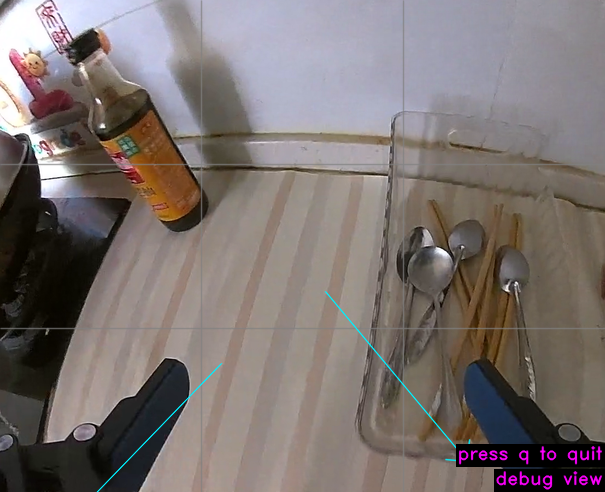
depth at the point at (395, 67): 25.7 cm.
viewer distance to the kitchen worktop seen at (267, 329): 29.3 cm.
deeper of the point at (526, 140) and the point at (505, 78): The point at (526, 140).
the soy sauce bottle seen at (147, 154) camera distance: 27.8 cm.
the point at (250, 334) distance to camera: 29.4 cm.
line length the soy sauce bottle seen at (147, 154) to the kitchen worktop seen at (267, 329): 19.5 cm.
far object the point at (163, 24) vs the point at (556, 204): The point at (556, 204).
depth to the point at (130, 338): 31.2 cm.
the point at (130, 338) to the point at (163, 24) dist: 32.1 cm.
